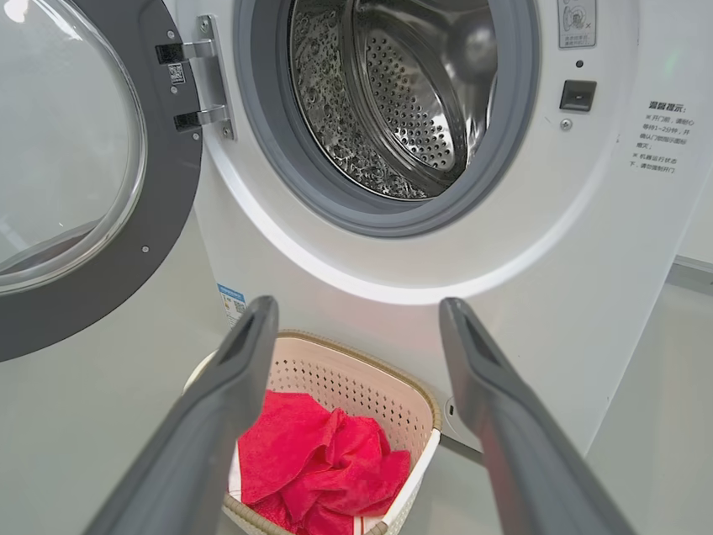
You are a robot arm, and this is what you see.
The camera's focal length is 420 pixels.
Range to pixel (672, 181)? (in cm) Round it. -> ~29 centimeters
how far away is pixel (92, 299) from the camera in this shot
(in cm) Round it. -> ~44 centimeters
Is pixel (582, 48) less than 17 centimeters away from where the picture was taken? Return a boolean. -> false
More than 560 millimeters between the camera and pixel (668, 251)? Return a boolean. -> false
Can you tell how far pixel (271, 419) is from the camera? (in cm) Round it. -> ~49 centimeters
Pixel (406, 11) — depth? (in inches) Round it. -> ~28 inches
